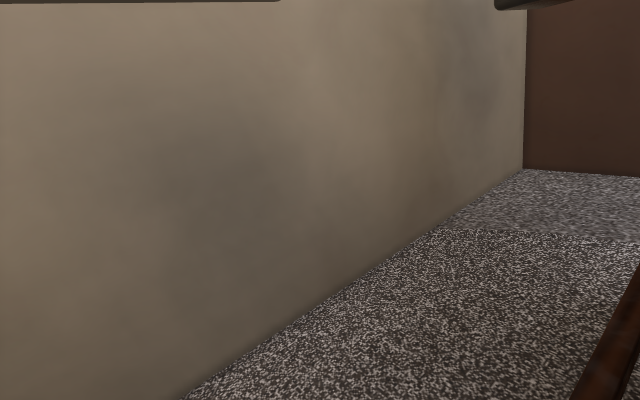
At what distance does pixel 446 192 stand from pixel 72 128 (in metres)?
1.349

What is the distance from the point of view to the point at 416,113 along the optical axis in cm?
127.0

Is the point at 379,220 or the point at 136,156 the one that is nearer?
the point at 136,156

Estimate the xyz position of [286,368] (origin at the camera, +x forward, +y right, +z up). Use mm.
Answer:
(876, -88, -442)

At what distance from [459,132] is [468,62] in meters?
0.297

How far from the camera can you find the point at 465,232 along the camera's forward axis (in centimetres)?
138.6

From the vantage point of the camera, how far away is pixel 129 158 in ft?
2.275

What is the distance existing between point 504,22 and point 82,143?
1.785 meters

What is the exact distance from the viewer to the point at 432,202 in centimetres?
143.5

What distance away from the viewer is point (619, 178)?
1.622 meters

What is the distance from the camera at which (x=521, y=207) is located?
4.960 ft

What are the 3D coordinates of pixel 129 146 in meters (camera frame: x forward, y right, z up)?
(0.690, -0.393, 0.110)

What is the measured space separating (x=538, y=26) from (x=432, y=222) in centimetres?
118.0

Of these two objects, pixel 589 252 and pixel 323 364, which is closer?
pixel 323 364

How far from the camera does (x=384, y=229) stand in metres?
1.258

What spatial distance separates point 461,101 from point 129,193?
1330 millimetres

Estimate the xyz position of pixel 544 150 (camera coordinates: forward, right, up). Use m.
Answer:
(1.863, 1.251, 0.276)

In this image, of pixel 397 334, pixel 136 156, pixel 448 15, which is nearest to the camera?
pixel 136 156

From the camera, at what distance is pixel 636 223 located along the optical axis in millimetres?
1231

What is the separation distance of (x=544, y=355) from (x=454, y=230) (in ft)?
2.231

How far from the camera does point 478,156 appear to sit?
5.336ft

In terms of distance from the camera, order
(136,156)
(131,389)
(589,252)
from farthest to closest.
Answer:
(589,252)
(131,389)
(136,156)
